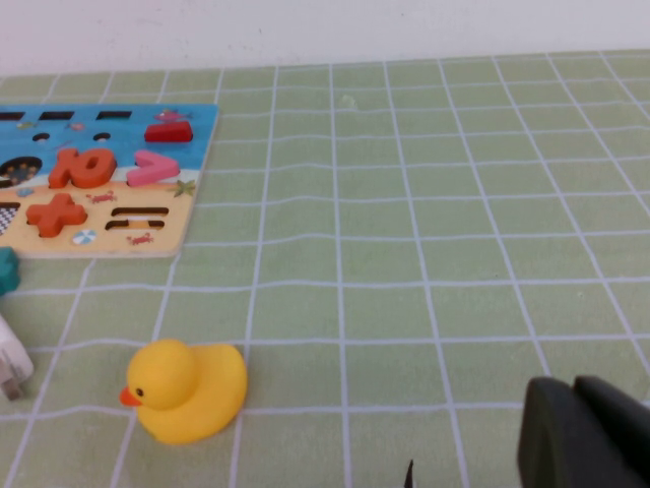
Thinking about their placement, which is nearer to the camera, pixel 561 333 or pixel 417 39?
pixel 561 333

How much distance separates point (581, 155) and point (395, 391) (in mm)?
243

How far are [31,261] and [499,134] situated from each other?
0.326 m

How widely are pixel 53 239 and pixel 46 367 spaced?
0.095m

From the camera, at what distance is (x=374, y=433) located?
0.897 ft

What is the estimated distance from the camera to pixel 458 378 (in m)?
0.293

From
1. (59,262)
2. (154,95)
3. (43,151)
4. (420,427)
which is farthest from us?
(154,95)

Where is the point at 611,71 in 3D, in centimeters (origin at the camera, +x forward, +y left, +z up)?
(52.0, -24.8, 15.1)

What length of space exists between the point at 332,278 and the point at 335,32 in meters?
0.279

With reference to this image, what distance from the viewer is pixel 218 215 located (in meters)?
0.392

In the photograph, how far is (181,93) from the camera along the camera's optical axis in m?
0.516

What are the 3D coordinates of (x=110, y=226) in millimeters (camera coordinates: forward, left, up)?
(386, 129, 16)

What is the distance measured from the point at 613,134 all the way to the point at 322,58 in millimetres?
250

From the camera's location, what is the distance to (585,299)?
0.329 metres

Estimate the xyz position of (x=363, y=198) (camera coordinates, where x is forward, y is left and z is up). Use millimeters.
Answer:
(399, -30, 34)

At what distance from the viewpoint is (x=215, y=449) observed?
0.271m

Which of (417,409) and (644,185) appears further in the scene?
(644,185)

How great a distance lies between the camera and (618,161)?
422 mm

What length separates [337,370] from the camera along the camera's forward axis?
299 millimetres

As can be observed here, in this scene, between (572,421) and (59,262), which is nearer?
(572,421)

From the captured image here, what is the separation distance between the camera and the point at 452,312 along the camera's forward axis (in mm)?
324

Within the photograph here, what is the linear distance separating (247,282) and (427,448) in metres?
0.136

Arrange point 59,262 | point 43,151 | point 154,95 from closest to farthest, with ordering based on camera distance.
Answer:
1. point 59,262
2. point 43,151
3. point 154,95
